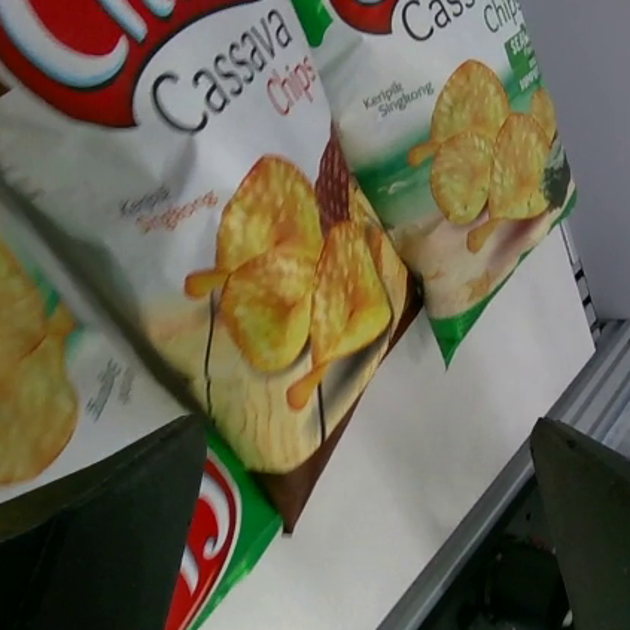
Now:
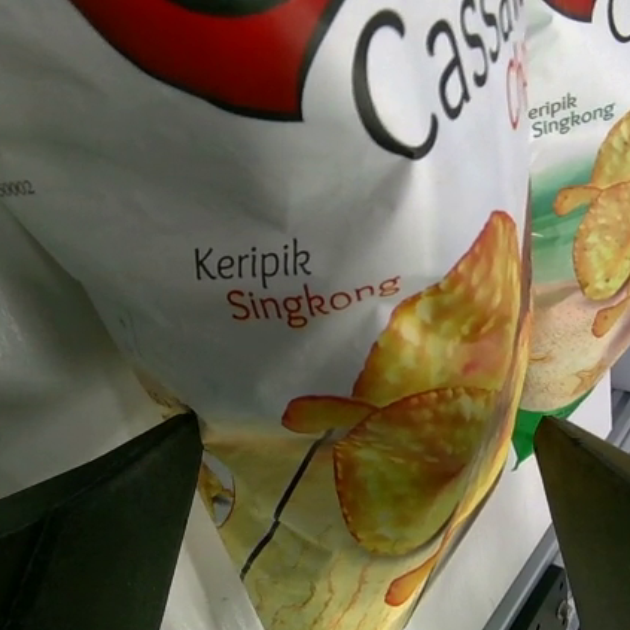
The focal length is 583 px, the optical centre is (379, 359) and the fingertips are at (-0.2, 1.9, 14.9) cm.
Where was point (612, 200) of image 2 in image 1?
[451, 149]
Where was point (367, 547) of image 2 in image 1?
[262, 369]
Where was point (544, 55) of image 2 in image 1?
[367, 61]
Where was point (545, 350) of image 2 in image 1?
[435, 268]
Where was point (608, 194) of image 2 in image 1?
[447, 145]
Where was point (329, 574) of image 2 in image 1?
[248, 395]
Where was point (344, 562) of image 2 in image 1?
[253, 383]
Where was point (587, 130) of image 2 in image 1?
[418, 104]
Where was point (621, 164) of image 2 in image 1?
[451, 122]
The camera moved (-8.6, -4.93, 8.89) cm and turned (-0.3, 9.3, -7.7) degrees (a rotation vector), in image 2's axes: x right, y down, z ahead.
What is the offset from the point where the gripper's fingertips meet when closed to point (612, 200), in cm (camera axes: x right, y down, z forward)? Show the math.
Match in image 1: (451, 149)
Lens distortion: small
Without the rotation = (451, 149) rotated by (0.3, -9.3, 7.7) degrees = (384, 153)
Disparity in x = 384 − 612 = -228 px
Pixels from centre = 384 − 379 = 5 px
Depth = (focal length × move right − pixels from centre × move ahead) ÷ disparity = (583 × (-8.6) − 5 × 8.89) ÷ (-228) = (-5013.8 − 44.45) ÷ (-228) = -5058.25 ÷ (-228) = 22.2 cm
Right of the camera = (x − centre x) × depth ÷ focal length = (612 − 379) × 22.2 ÷ 583 = 8.9 cm
Down from the camera = (y − centre y) × depth ÷ focal length = (200 − 359) × 22.2 ÷ 583 = -6.1 cm
From the fingertips = (right, down, depth) − fingertips = (8.9, -6.1, 22.2) − (-0.2, 1.9, 14.9) = (9.1, -8.0, 7.3) cm
Between the fingers? no
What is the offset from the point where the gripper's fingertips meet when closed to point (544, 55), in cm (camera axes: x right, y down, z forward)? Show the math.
Match in image 1: (367, 61)
Lens distortion: small
Without the rotation = (367, 61) rotated by (0.3, -9.3, 7.7) degrees = (313, 49)
Disparity in x = 313 − 544 = -231 px
Pixels from centre = 313 − 379 = -66 px
Depth = (focal length × move right − pixels from centre × move ahead) ÷ disparity = (583 × (-8.6) − (-66) × 8.89) ÷ (-231) = (-5013.8 − (-586.74)) ÷ (-231) = -4427.06 ÷ (-231) = 19.2 cm
Right of the camera ≈ 5.5 cm
Down from the camera ≈ -10.2 cm
From the fingertips = (right, down, depth) − fingertips = (5.5, -10.2, 19.2) − (-0.2, 1.9, 14.9) = (5.7, -12.1, 4.3) cm
Between the fingers? no
